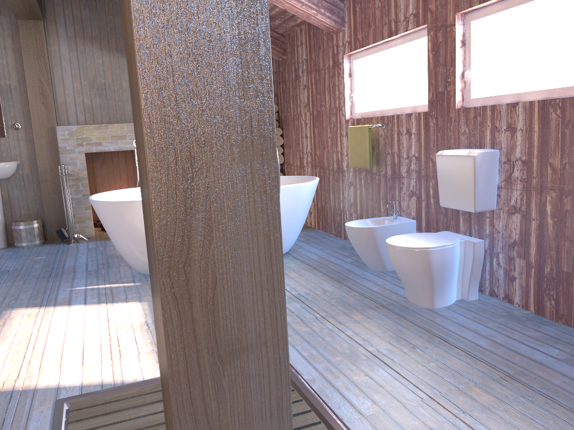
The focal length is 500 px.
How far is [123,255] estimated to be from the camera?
12.9 feet

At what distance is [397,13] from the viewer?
369 centimetres

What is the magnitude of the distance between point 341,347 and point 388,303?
702mm

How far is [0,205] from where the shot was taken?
546 cm

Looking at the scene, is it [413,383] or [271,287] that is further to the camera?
[413,383]

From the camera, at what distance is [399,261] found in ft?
9.49

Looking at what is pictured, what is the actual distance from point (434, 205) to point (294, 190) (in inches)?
45.2

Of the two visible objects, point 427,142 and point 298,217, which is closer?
point 427,142

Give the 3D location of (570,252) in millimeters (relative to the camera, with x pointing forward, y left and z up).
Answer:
(2509, -1433, -188)

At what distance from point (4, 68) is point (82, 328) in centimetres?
394

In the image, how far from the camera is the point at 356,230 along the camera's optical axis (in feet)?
11.9

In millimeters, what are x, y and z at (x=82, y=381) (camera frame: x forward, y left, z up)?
(2279, 937, -765)

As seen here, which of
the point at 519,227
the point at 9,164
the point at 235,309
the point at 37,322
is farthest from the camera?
the point at 9,164

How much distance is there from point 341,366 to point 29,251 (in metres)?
4.19

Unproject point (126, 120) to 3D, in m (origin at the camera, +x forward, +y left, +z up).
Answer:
(6.02, 1.95, 1.15)

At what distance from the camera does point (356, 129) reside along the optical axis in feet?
14.0

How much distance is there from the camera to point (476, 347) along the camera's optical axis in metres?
2.39

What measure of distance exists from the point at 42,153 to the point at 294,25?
3179 mm

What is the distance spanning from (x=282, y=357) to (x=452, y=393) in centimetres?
122

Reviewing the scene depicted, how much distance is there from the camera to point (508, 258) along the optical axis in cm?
291

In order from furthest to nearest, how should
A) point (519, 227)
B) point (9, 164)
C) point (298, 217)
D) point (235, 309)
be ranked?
point (9, 164), point (298, 217), point (519, 227), point (235, 309)

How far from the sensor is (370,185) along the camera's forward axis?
14.2ft

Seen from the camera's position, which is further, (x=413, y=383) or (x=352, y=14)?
(x=352, y=14)
